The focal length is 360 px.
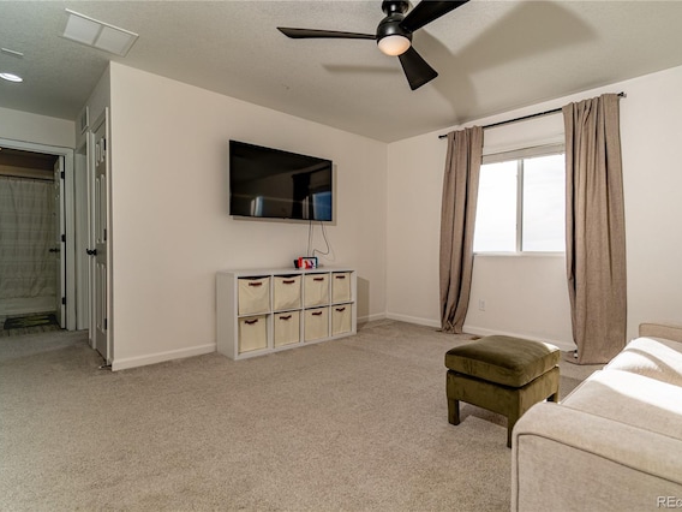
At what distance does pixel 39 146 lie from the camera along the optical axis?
13.7ft

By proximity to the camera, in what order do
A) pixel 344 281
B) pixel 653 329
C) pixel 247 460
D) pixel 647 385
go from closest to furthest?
pixel 647 385 → pixel 247 460 → pixel 653 329 → pixel 344 281

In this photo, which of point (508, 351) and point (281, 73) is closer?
point (508, 351)

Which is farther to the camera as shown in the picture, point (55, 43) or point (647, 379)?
point (55, 43)

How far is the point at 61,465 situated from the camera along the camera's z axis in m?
1.68

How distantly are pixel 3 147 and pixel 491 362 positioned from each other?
5171mm

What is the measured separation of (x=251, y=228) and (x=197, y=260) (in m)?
0.65

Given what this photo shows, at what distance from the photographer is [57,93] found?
354cm

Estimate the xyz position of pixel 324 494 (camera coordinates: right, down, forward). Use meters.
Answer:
(-0.06, 0.96, 1.46)

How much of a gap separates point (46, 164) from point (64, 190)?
188 cm

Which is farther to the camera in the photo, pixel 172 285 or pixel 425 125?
pixel 425 125

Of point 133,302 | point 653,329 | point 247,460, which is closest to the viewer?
point 247,460

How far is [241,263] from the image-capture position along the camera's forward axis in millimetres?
3770

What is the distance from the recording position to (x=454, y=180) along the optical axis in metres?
4.25

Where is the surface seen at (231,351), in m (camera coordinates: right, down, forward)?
(-1.00, 0.87, 3.31)

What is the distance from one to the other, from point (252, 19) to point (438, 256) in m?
3.24

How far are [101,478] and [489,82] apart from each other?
3.85m

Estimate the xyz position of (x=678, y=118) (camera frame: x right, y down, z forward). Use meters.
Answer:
(2.80, -1.14, 2.90)

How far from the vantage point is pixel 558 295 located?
3.53 m

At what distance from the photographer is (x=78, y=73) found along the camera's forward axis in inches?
124

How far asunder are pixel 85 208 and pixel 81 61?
6.89ft

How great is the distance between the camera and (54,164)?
5065 mm

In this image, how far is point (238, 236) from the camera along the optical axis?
3.74 m
